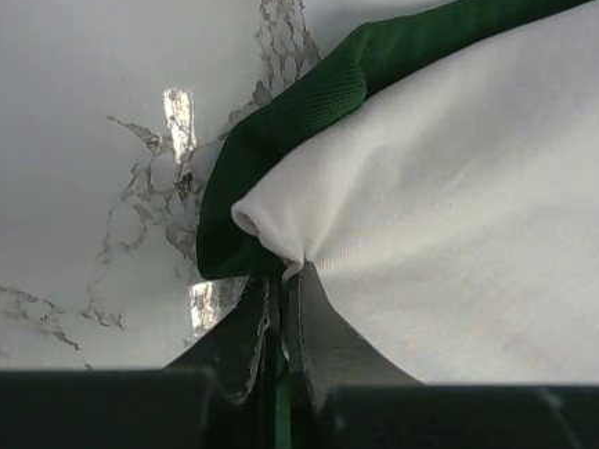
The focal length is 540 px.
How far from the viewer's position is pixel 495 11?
0.162m

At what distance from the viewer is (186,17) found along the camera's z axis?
12.1cm

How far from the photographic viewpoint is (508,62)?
0.159 m

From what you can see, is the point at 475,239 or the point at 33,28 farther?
the point at 475,239

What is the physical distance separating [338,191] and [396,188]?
1.9 cm

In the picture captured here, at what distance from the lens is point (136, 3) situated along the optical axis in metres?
0.114

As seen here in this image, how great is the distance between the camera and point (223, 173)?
13.7 centimetres

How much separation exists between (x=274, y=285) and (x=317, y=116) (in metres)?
0.046

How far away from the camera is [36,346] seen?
13.3 centimetres

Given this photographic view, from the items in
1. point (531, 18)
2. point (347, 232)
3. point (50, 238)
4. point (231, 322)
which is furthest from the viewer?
point (531, 18)

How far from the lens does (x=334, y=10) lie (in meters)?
0.139

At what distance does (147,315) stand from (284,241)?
0.142ft

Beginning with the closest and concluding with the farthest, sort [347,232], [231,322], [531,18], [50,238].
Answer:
[231,322] → [50,238] → [347,232] → [531,18]

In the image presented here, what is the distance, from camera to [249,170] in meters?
0.138

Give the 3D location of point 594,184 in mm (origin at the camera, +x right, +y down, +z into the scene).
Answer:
(102, -14, 188)

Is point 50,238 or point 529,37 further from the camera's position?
point 529,37

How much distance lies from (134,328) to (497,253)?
0.116 metres

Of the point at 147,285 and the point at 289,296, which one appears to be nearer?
the point at 289,296

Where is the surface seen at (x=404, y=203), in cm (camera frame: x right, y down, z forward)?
(3.0, -0.6, 15.3)

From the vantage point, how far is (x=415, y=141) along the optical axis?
0.496ft

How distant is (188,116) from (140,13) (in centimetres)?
2.6

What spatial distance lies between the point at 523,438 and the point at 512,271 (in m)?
0.165

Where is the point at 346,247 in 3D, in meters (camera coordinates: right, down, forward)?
(0.013, 0.006, 0.149)
